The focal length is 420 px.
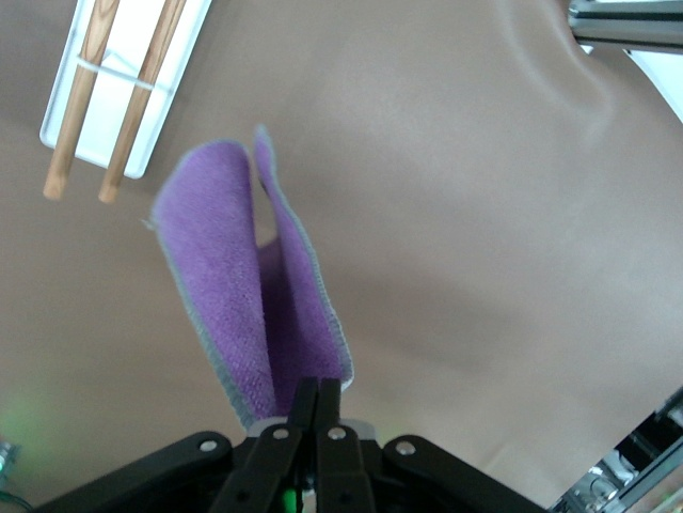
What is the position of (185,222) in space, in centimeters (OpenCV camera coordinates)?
(-7.3, -1.7, 18.8)

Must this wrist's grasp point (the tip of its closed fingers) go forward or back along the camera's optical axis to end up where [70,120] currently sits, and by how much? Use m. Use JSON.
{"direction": "forward", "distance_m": 0.170}

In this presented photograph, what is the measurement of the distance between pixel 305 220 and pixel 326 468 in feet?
1.674

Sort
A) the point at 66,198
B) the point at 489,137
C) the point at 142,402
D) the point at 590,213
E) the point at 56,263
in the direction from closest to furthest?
the point at 66,198 < the point at 56,263 < the point at 489,137 < the point at 142,402 < the point at 590,213

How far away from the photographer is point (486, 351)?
34.77 inches

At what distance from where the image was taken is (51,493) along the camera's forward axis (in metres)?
0.696

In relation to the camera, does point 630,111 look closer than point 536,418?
Yes

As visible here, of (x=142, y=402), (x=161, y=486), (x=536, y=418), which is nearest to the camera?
(x=161, y=486)

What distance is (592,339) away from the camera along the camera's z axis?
39.38 inches

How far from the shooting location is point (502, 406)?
3.337ft

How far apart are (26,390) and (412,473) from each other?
2.258ft

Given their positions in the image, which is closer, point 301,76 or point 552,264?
point 301,76

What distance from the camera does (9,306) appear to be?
0.519 meters

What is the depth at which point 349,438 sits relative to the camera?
0.116 m

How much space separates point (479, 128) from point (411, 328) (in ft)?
1.211

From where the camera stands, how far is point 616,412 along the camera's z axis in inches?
49.19

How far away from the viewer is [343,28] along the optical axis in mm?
483

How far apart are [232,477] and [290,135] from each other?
48.4cm

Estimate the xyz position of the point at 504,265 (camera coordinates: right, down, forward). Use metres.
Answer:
(0.297, 0.008, 0.770)

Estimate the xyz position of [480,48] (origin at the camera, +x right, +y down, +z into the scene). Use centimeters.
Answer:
(18.1, -28.3, 54.8)

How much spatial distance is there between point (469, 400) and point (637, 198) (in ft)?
1.803

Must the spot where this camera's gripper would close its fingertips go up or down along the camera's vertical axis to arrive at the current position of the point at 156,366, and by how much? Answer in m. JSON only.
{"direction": "down", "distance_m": 0.099}

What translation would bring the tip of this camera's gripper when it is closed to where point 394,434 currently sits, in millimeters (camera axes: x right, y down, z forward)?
(121, 327, 762)

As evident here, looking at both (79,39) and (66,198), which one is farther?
(66,198)

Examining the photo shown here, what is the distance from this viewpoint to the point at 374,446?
0.395 feet

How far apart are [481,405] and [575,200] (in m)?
0.522

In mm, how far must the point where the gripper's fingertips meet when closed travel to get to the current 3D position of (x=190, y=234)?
97
